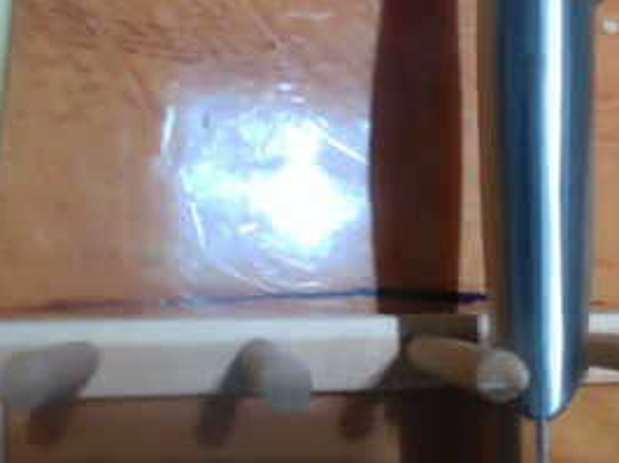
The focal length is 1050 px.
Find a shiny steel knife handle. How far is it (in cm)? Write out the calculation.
Pixel: (536, 52)
Edge pixels: (482, 161), (592, 161)
Size in the image = 592 − 482 = 110 px
Real size ≈ 2.0 cm
Distance = focal length × real size ÷ size in the image = 1050 × 2.0 ÷ 110 = 19.1 cm
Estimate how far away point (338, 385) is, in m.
0.27
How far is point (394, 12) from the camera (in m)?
0.28
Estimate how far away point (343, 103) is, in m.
0.28
